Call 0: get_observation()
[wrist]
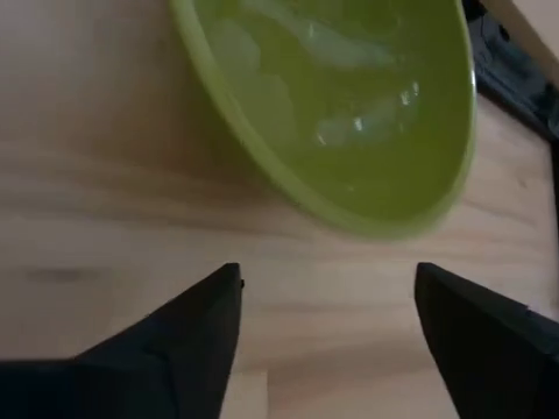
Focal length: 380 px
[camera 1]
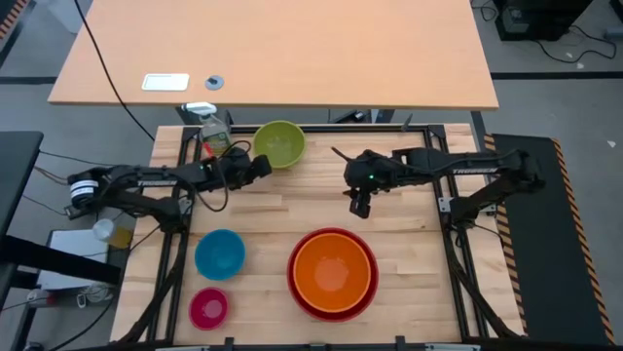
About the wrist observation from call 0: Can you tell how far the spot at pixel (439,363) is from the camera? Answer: 0.087 m
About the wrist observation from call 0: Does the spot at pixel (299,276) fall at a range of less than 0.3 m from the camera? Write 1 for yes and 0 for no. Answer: 1
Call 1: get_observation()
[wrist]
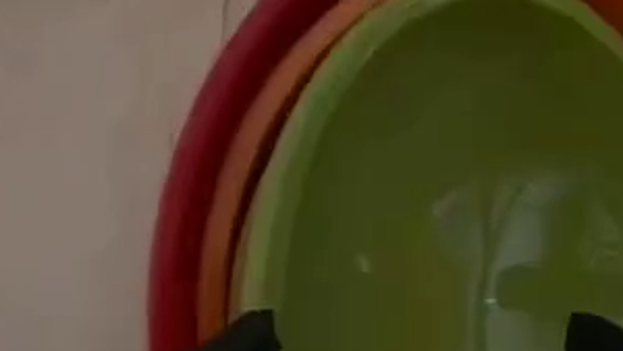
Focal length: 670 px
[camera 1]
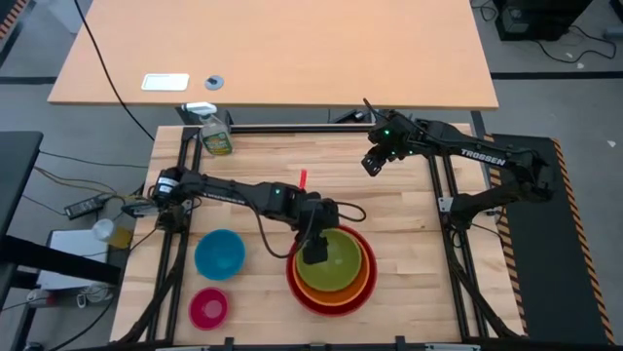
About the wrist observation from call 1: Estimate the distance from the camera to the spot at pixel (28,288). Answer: 0.259 m
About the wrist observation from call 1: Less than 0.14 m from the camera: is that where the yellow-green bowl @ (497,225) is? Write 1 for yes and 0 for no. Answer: 0
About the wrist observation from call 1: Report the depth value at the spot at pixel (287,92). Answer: 0.182 m
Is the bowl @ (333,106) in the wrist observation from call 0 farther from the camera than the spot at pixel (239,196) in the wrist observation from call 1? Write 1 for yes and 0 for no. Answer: 1
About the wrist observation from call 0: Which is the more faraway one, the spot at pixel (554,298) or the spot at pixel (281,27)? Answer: the spot at pixel (554,298)
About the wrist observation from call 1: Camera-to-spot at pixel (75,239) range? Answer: 0.263 m
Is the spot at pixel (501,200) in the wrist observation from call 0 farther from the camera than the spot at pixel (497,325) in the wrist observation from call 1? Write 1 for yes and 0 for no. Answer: 1
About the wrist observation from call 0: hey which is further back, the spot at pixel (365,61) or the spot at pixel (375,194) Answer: the spot at pixel (365,61)
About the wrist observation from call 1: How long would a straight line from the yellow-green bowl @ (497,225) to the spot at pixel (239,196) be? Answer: 0.105 m
